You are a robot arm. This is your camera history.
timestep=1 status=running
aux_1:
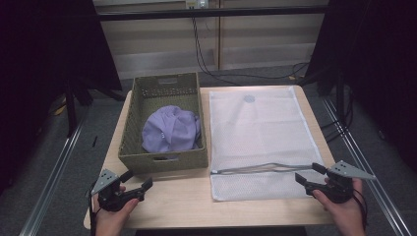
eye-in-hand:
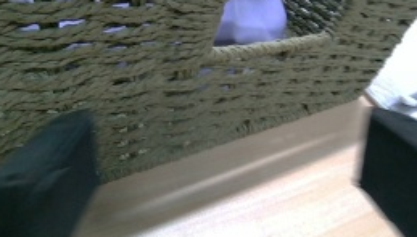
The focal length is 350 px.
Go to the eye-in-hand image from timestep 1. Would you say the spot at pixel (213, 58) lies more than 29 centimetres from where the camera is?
no
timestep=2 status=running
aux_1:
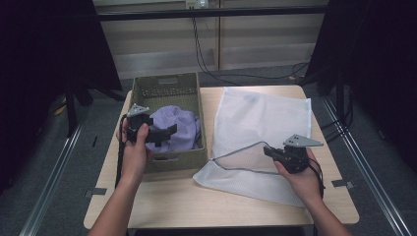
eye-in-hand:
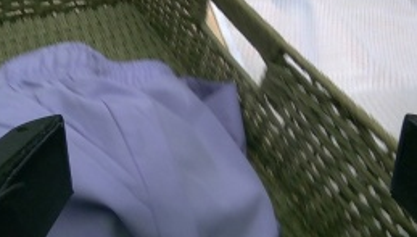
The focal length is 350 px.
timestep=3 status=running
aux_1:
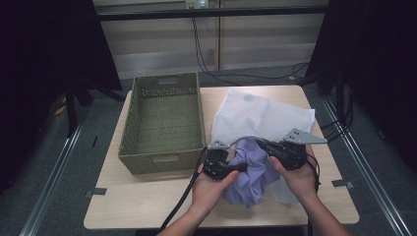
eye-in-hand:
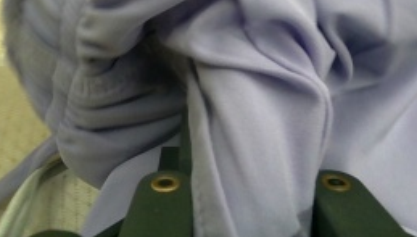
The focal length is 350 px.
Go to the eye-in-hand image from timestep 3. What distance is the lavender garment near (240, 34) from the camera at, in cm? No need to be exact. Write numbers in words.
eight centimetres
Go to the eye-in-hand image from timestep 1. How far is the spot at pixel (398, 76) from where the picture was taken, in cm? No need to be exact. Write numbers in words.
thirty-one centimetres
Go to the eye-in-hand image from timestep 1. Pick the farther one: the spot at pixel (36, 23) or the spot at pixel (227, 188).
the spot at pixel (227, 188)
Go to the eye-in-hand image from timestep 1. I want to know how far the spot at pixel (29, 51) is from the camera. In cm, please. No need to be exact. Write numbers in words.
eleven centimetres
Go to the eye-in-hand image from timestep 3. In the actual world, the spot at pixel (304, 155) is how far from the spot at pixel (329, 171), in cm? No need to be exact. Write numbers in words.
one centimetre
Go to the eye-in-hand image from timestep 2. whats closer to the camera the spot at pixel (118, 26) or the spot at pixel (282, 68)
the spot at pixel (282, 68)
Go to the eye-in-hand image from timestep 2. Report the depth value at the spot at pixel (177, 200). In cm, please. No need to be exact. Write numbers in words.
eighteen centimetres
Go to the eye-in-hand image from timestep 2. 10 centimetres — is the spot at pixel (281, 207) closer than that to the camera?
no
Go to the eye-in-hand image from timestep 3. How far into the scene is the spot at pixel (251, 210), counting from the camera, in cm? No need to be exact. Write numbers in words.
seven centimetres
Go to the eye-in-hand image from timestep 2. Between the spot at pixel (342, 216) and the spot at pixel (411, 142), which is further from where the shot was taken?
the spot at pixel (342, 216)
